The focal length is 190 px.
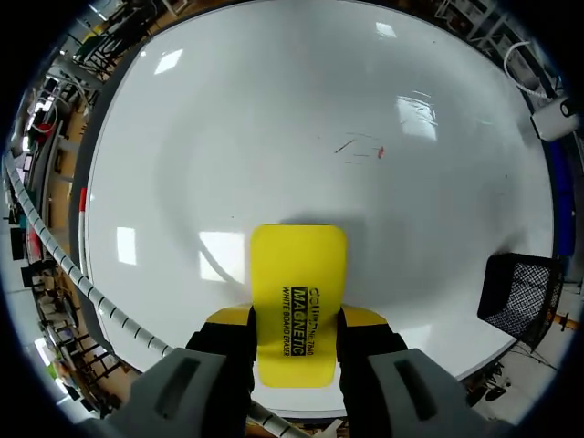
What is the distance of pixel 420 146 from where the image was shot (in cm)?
13.1

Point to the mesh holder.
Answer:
(520, 292)

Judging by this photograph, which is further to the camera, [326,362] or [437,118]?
[437,118]

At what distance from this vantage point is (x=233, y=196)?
13.8 cm

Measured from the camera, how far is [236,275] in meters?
0.136

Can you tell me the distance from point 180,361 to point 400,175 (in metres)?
0.172

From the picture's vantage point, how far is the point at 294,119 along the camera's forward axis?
137 mm

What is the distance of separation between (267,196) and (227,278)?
7.0cm

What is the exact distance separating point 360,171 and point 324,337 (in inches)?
4.50

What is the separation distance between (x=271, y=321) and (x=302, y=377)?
47 millimetres

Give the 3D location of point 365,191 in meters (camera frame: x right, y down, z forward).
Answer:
(0.050, -0.024, 0.133)

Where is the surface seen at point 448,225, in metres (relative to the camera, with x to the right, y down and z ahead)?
(0.131, 0.002, 0.128)

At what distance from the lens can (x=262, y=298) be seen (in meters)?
0.091

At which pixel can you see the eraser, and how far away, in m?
(297, 302), 0.090 m

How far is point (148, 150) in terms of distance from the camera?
0.144 m

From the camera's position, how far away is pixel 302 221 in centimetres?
13.5

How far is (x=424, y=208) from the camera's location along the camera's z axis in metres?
0.130

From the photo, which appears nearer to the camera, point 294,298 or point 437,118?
point 294,298
